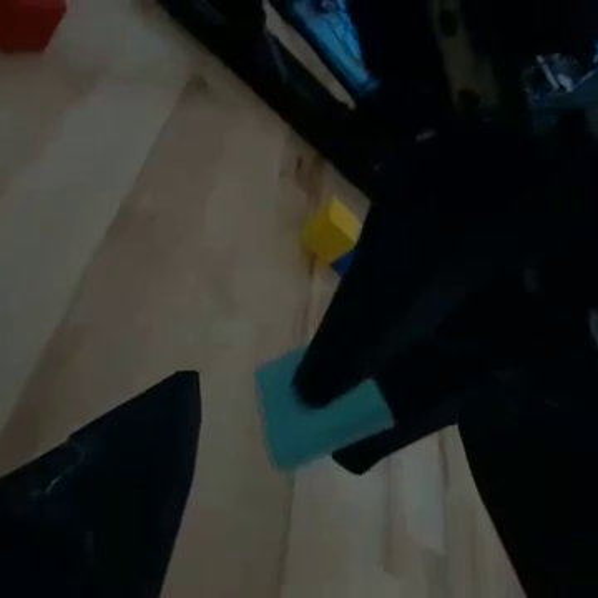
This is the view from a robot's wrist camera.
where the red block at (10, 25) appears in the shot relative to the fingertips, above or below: above
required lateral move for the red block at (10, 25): left
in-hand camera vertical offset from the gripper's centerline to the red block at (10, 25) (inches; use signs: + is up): +3.7
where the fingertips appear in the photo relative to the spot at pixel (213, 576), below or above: above
